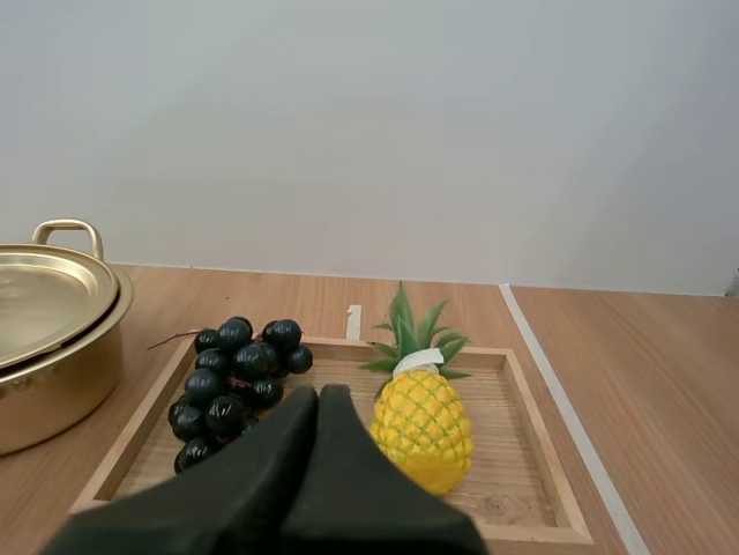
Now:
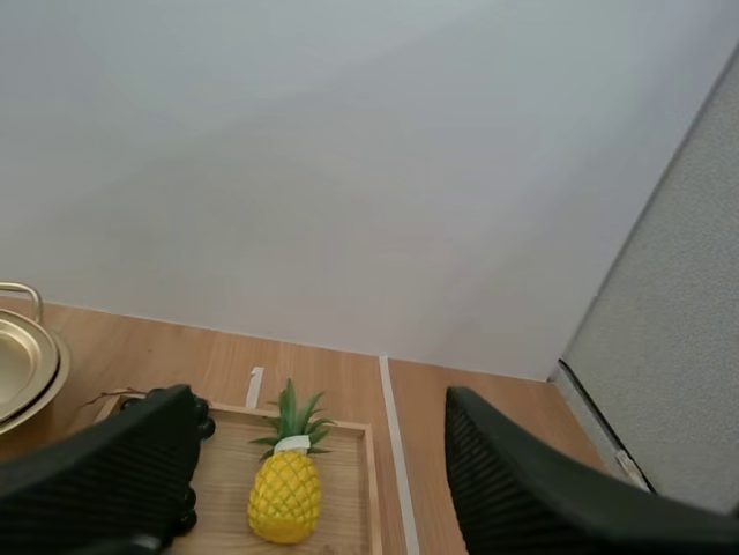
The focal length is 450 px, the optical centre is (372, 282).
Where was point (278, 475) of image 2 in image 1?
[408, 397]
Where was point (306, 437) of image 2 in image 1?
[436, 351]
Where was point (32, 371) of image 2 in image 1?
[88, 300]
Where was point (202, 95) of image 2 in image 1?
out of view
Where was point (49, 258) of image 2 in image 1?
[111, 208]
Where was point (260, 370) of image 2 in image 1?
[357, 308]
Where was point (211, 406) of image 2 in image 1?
[305, 338]
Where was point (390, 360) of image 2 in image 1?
[514, 287]
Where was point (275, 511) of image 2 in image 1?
[411, 444]
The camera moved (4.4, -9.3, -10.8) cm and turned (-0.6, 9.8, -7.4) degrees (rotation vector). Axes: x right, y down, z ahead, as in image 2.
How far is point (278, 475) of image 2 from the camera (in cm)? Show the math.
Match in image 1: (408, 397)
Lens distortion: small
With the camera's turn undone = (408, 397) rotated by (0.6, -9.8, 7.4) degrees = (316, 391)
Disparity in y = 391 - 475 = -84 px
Pixels from centre = 391 - 282 = 109 px
Depth = (focal length × move down - pixels from centre × move ahead) / disparity = (450 × (-9.3) - 109 × (-10.8)) / (-84) = (-4185 - (-1177.2)) / (-84) = -3007.8 / (-84) = 35.8 cm
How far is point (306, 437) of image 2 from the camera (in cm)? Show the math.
Match in image 1: (436, 351)
Lens distortion: small
With the camera's turn undone = (436, 351) rotated by (0.6, -9.8, 7.4) degrees = (350, 348)
Disparity in y = 348 - 437 = -89 px
Pixels from centre = 348 - 282 = 66 px
Depth = (focal length × move down - pixels from centre × move ahead) / disparity = (450 × (-9.3) - 66 × (-10.8)) / (-89) = (-4185 - (-712.8)) / (-89) = -3472.2 / (-89) = 39.0 cm
